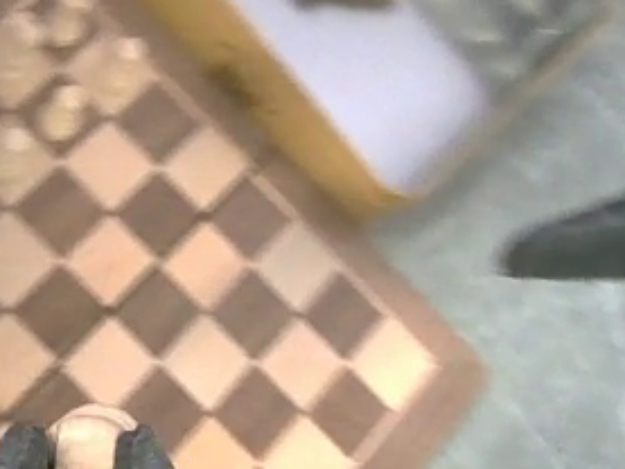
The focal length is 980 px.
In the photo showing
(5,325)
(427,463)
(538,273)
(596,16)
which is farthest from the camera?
(596,16)

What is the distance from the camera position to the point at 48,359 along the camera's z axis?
0.373 meters

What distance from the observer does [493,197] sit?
0.528 m

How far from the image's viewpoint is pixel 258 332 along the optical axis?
1.370 feet

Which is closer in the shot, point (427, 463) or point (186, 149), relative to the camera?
point (186, 149)

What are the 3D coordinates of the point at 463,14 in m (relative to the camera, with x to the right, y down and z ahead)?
(0.076, -0.115, 0.551)

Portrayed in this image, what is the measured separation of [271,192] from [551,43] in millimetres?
200

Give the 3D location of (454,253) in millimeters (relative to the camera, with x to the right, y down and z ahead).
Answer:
(68, 11, 507)

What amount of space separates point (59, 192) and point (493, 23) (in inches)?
10.74

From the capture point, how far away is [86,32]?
42.4 centimetres

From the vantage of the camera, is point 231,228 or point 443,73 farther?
point 443,73

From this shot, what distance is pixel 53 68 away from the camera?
0.411 m

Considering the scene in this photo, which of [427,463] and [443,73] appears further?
[443,73]

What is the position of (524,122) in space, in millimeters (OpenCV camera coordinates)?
(109, -58, 552)

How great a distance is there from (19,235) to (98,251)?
33 millimetres

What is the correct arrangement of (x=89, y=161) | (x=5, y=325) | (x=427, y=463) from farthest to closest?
1. (x=427, y=463)
2. (x=89, y=161)
3. (x=5, y=325)

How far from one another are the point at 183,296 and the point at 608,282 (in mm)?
247

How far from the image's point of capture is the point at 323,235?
0.446 meters

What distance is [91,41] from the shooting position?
42.3 cm

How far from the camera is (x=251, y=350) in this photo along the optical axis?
1.358 feet

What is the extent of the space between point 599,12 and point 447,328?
0.587 feet

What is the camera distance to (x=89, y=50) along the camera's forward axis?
0.422 meters

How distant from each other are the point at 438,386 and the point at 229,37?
18.1cm
